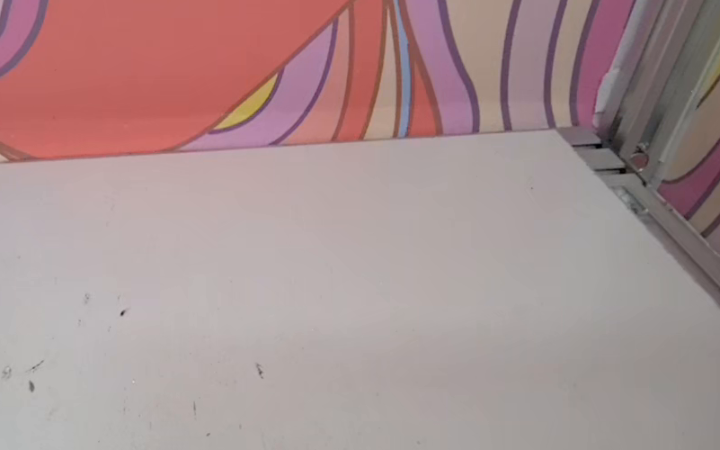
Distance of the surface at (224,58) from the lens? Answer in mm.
About 411mm
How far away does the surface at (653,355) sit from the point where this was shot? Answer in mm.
About 304mm
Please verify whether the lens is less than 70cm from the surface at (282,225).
Yep
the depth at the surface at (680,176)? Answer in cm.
About 42.6cm
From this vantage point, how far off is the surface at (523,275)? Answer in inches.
About 13.3in
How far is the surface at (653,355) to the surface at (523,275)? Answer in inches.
About 2.5in
